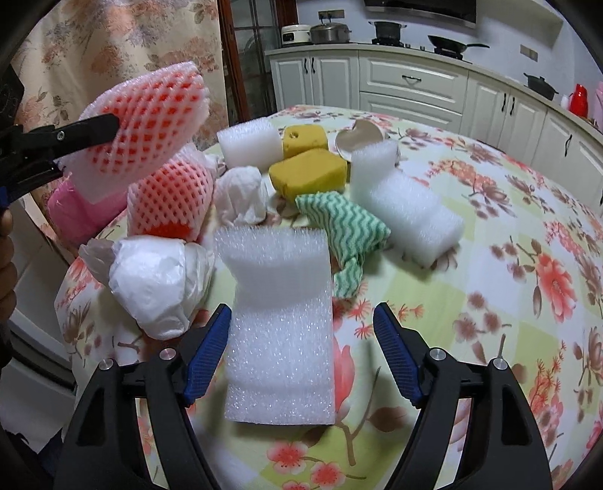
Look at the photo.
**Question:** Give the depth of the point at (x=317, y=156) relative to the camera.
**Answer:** 21.6 centimetres

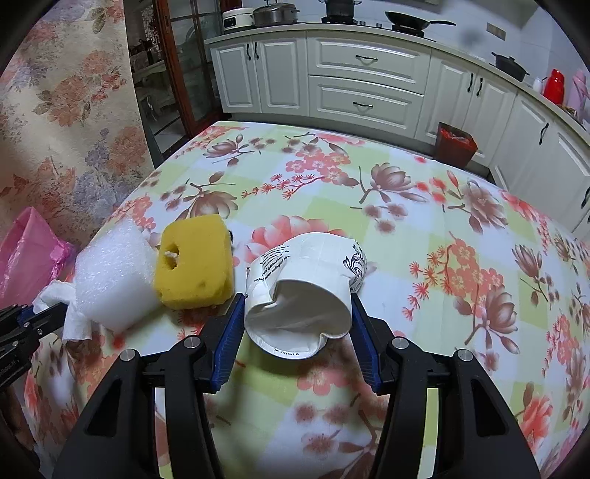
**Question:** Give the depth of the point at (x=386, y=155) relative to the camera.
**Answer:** 24.9 centimetres

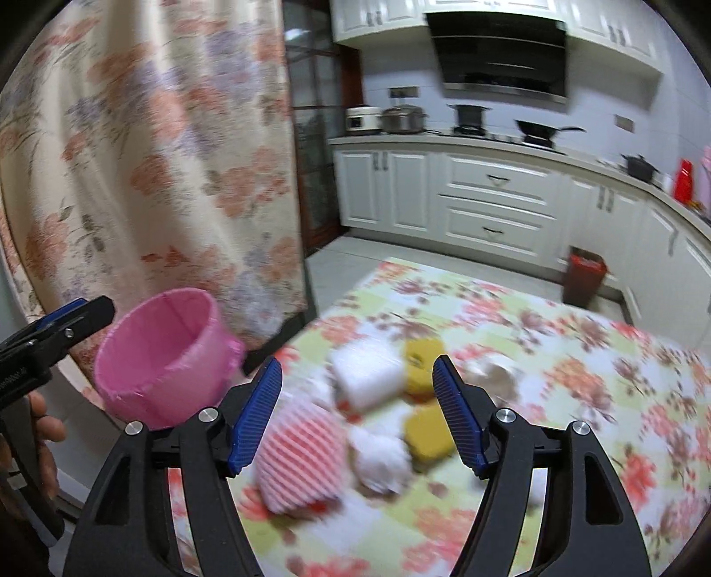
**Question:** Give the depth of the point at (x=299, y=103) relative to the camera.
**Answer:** 162.2 centimetres

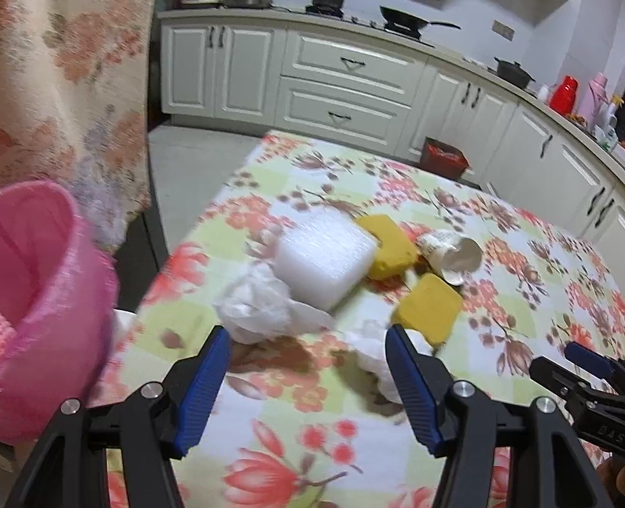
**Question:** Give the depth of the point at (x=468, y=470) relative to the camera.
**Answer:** 4.7 centimetres

